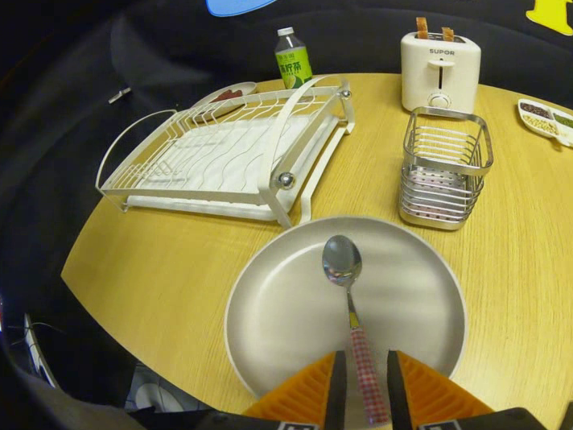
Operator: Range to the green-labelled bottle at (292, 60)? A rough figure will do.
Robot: Approximately 42cm.
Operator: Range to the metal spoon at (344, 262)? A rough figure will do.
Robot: Approximately 21cm.
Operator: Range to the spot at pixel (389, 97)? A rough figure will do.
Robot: Approximately 43cm.
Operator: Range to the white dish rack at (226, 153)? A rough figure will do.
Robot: Approximately 43cm.
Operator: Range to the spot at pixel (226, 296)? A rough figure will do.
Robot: Approximately 26cm.
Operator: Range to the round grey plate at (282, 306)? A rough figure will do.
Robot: Approximately 22cm.
